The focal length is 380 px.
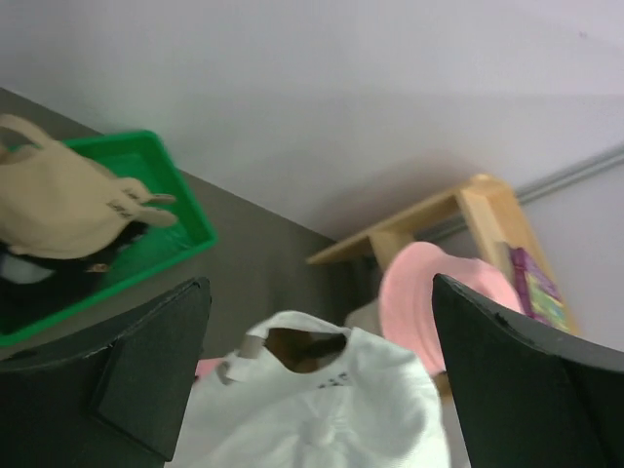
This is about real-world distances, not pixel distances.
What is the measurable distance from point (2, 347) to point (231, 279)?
389mm

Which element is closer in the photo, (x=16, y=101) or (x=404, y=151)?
(x=16, y=101)

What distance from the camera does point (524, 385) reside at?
3.18 inches

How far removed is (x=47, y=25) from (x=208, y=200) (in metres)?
0.399

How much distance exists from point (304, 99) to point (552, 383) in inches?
26.32

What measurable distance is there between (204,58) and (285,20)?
0.467ft

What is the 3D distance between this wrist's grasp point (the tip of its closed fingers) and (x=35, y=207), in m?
0.429

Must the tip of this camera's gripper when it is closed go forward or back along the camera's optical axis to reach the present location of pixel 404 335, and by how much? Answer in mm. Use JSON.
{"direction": "forward", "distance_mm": 393}

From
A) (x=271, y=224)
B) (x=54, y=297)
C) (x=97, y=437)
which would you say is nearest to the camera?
(x=97, y=437)

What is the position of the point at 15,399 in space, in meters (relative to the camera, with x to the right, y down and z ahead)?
(-0.045, 0.024, 0.056)

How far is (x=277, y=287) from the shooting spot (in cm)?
88.5

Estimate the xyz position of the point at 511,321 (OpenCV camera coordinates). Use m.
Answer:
(0.049, 0.022, 0.095)

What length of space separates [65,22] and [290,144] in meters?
0.403

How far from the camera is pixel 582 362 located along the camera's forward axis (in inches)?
2.61

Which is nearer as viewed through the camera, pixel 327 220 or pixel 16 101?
pixel 16 101

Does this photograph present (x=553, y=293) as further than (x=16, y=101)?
Yes

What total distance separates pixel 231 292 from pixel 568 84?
2.475ft

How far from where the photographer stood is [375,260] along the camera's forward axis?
48.41 inches

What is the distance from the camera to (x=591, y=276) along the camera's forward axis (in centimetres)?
81.0

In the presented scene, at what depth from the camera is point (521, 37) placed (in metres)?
0.599

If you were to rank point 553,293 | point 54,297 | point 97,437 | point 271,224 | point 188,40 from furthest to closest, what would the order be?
point 271,224 > point 553,293 > point 188,40 > point 54,297 > point 97,437

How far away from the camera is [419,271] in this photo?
57.5cm

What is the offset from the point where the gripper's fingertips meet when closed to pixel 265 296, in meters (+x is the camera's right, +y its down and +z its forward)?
(-0.115, 0.119, 0.697)

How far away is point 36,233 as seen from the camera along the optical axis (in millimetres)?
440

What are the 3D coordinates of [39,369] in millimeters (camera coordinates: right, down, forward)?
(-45, 22, 61)

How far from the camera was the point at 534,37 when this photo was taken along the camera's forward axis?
1.970 ft

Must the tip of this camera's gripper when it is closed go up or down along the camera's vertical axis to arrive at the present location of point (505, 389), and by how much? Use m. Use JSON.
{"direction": "down", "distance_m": 0.017}
